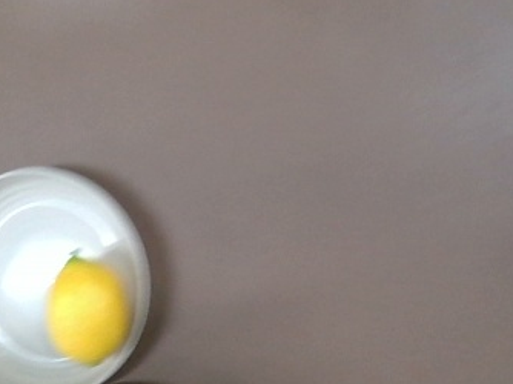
If the robot grabbed at the view's centre and missed the lemon, which way should the next attempt move, left or right?
A. left B. right
A. left

Mirror this picture across its vertical midline: is the lemon now right or left of centre?
A. right B. left
A. right

